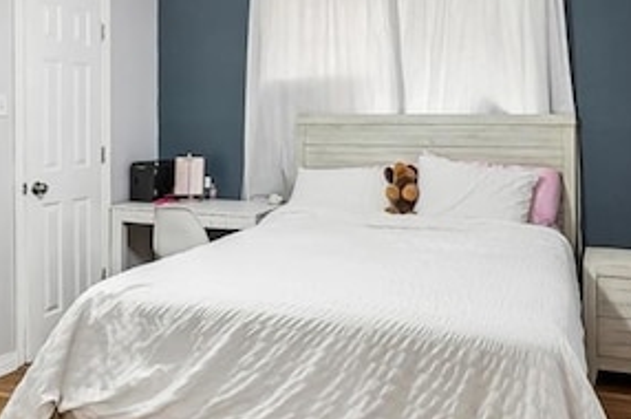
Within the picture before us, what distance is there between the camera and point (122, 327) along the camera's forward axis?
2.19m

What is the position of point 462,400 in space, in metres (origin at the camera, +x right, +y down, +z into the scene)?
(0.38, 0.48, 1.80)

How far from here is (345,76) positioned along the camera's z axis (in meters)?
4.03

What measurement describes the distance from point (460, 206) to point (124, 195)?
216 centimetres

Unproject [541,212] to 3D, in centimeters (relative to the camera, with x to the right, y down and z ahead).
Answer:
(113, 1, 342)

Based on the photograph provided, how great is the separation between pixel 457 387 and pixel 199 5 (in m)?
3.40

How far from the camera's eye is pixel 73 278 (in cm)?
407

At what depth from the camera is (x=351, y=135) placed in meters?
4.01

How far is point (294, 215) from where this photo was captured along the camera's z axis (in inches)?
139

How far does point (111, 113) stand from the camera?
423cm

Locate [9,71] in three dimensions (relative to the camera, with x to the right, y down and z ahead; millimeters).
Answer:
(-1534, -704, 3490)

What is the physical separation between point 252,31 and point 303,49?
37 cm

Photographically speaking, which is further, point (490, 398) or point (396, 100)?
point (396, 100)

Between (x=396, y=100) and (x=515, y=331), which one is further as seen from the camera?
(x=396, y=100)

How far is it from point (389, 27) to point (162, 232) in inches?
68.0

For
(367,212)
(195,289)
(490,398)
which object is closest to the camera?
(490,398)

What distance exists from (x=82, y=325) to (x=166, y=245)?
1664 millimetres

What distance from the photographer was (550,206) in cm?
344

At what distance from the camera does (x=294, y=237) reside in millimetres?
3006

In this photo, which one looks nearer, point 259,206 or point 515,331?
point 515,331

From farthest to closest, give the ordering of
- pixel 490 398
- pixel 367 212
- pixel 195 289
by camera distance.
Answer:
pixel 367 212, pixel 195 289, pixel 490 398

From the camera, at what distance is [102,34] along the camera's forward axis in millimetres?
4110

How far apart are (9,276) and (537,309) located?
2739 mm
